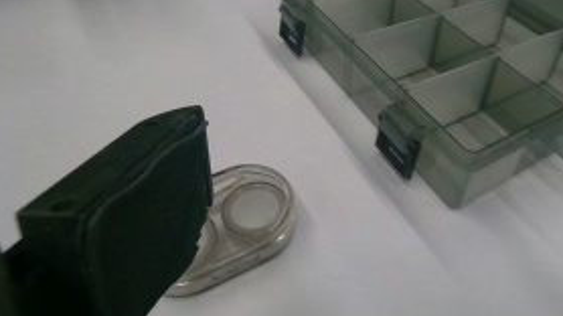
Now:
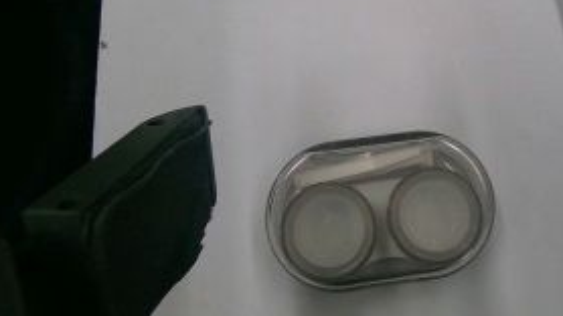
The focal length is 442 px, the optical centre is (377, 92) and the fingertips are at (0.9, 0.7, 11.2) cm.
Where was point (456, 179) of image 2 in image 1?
[264, 185]
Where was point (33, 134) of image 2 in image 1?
out of view
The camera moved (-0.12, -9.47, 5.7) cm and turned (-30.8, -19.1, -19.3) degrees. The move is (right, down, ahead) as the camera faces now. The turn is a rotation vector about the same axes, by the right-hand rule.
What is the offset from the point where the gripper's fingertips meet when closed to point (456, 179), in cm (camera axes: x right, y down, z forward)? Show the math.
Same point in image 1: (264, 185)
Lens distortion: small
With the camera's turn undone = (264, 185) rotated by (30.8, 19.1, 19.3) degrees = (430, -75)
Parallax in y = -75 − 179 = -254 px
Pixels from centre = -75 − 92 = -167 px
Depth = (focal length × move down − pixels from centre × move ahead) ÷ parallax = (442 × (-9.47) − (-167) × 5.7) ÷ (-254) = (-4185.74 − (-951.9)) ÷ (-254) = -3233.84 ÷ (-254) = 12.7 cm
Right of the camera = (x − centre x) × depth ÷ focal length = (456 − 377) × 12.7 ÷ 442 = 2.3 cm
Down from the camera = (y − centre y) × depth ÷ focal length = (179 − 92) × 12.7 ÷ 442 = 2.5 cm
Offset = (right, down, depth) − fingertips = (2.3, 2.5, 12.7) − (0.9, 0.7, 11.2) = (1.4, 1.8, 1.5) cm
Between the fingers? no
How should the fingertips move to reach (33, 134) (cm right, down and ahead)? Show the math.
Same point in image 1: out of view, so can't triangulate
Depth by eye ≈ 19.7 cm
Right of the camera ≈ -15.5 cm
Down from the camera ≈ 1.9 cm
Offset = (right, down, depth) − fingertips = (-15.5, 1.9, 19.7) − (0.9, 0.7, 11.2) = (-16.4, 1.2, 8.5) cm
Between the fingers? no
